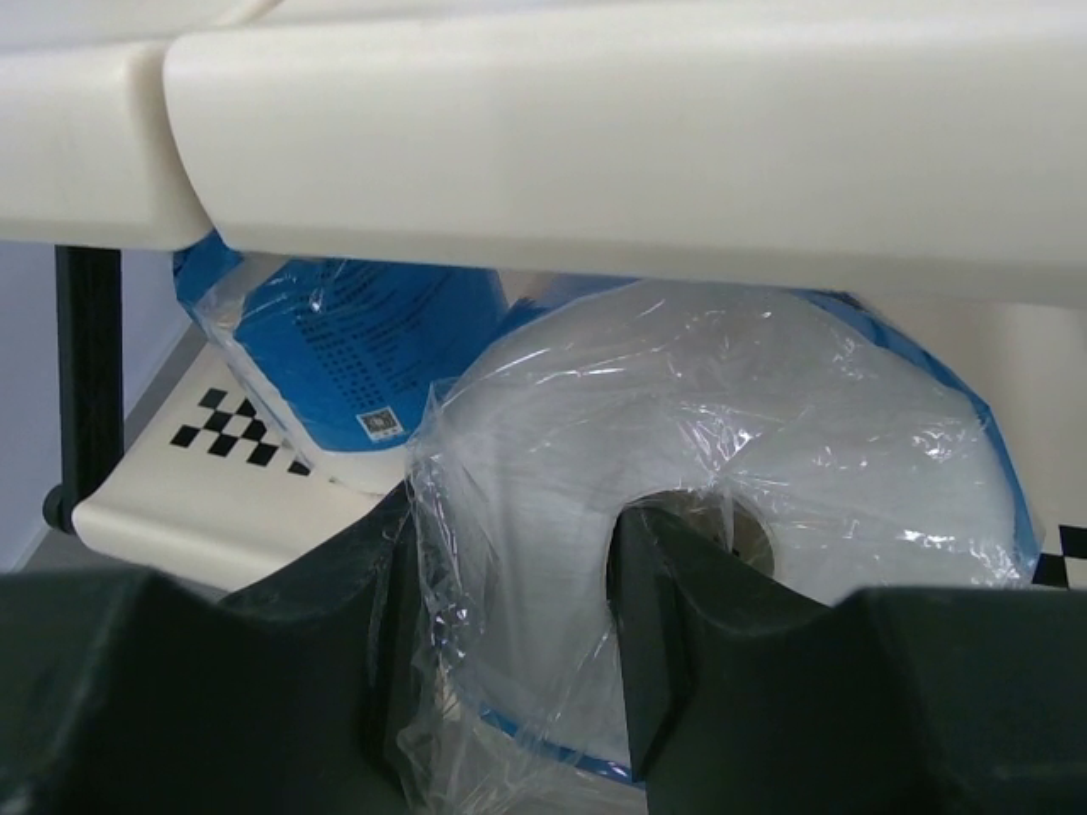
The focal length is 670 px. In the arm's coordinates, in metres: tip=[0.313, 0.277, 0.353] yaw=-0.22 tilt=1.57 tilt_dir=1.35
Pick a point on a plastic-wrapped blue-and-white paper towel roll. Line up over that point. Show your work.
Plastic-wrapped blue-and-white paper towel roll: at (748, 425)
Going straight down, the gripper lands at: (533, 487)
Gap right in the picture ≈ 0.047 m
Gap up in the picture ≈ -0.002 m
Picture right, in the arm's axes = (cos(yaw), sin(yaw)) = (cos(-0.22), sin(-0.22)) = (0.976, -0.218)
Picture up, in the arm's axes = (-sin(yaw), cos(yaw)) = (0.218, 0.976)
Move = gap right × picture right + gap up × picture up = 0.047 × (0.976, -0.218) + (-0.002) × (0.218, 0.976) = (0.045, -0.012) m
Goal = tip + move = (0.313, 0.277) + (0.045, -0.012) = (0.358, 0.265) m
Length of the move = √(0.045² + (-0.012)²) = 0.047 m
Lined up before the move (within 0.02 m)? 0.047 ≥ 0.02, so no
